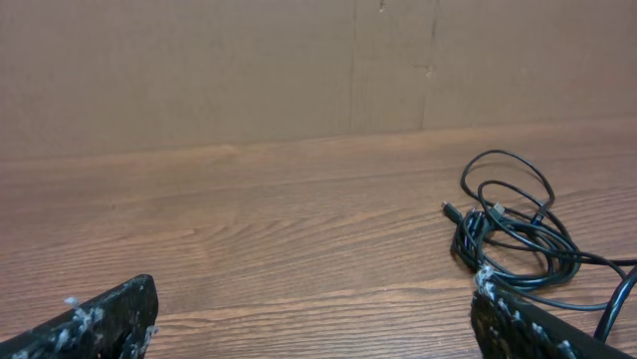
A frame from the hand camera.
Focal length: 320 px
Q: What's the distance from my viewpoint to pixel <229, 107>, in mm?
A: About 583 millimeters.
Q: Distance of pixel <127, 249> from camera < 600 millimeters? Return a boolean.
A: True
Q: Out of pixel <364, 291> and pixel <234, 156>, which is closer in?
A: Pixel <364, 291>.
